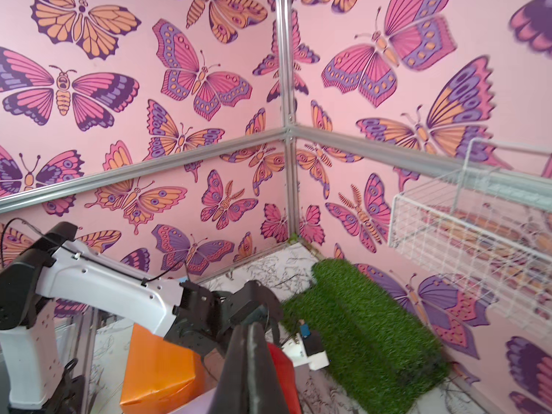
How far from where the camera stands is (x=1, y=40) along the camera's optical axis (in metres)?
0.439

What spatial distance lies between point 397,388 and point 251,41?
85.5cm

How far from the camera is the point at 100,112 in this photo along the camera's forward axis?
571 millimetres

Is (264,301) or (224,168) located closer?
(264,301)

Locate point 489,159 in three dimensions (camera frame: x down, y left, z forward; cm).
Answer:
(-7.0, -33.1, 43.2)

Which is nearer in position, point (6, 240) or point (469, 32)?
point (469, 32)

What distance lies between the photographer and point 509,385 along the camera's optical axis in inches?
19.85

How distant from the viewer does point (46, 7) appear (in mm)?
459

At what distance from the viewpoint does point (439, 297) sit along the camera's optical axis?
576mm

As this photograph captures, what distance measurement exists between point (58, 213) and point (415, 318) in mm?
928

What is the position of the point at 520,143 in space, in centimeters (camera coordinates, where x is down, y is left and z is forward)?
(-8.5, -34.4, 39.7)

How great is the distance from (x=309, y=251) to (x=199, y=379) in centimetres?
54.3

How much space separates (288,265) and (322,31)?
0.646 m

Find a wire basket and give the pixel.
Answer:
(473, 231)

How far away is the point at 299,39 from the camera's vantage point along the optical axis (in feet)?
2.313

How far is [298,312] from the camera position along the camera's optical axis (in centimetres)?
68.7

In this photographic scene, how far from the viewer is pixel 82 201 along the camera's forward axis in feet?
2.016

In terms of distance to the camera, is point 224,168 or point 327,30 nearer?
point 327,30
